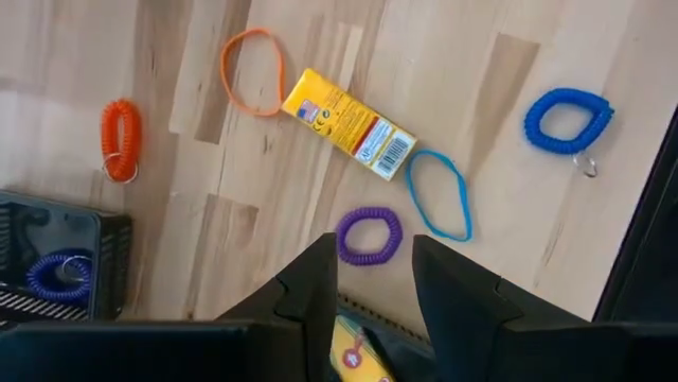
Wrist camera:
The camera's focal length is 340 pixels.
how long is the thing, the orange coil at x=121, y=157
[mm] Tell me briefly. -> close to 65 mm
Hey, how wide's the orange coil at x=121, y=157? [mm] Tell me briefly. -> Roughly 30 mm.
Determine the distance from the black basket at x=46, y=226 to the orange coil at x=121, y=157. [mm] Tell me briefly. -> They're about 99 mm apart.
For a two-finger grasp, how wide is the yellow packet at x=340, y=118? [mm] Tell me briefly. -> Somewhere near 35 mm.
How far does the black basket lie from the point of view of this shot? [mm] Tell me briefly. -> Maybe 291 mm.
